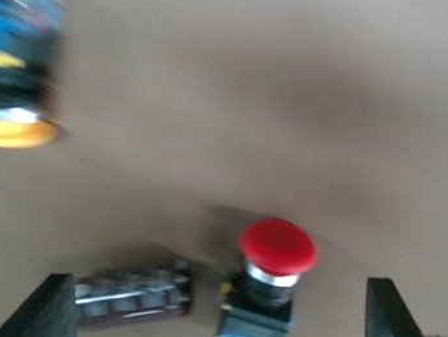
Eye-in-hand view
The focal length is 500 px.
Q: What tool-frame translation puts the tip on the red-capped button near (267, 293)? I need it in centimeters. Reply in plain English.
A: Shift 2 cm right, 4 cm down and 8 cm forward.
